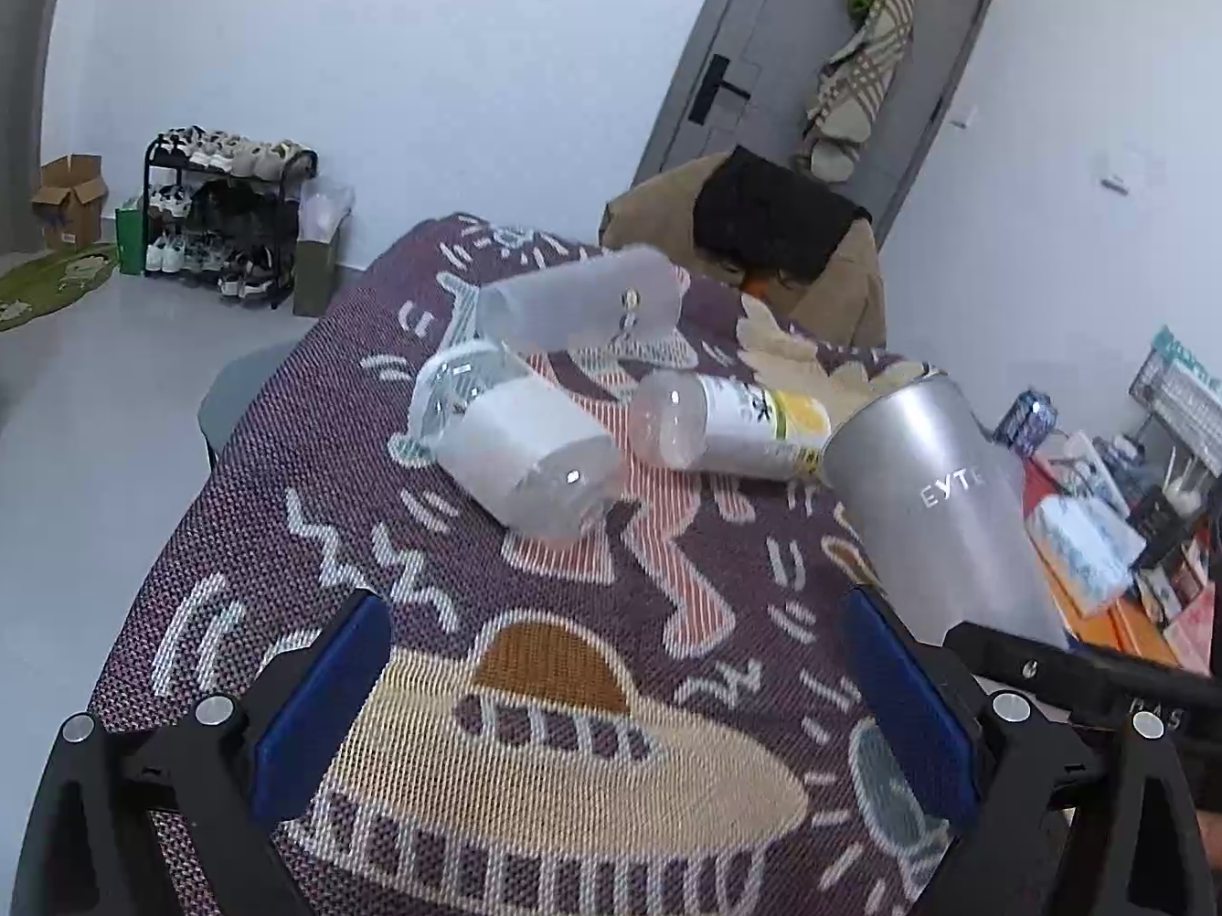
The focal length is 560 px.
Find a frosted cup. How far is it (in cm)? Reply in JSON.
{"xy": [579, 301], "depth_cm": 41.1}
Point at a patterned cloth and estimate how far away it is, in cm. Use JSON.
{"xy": [539, 763], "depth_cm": 18.5}
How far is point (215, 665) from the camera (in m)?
0.159
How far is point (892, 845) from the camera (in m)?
0.192
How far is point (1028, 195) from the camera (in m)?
1.098
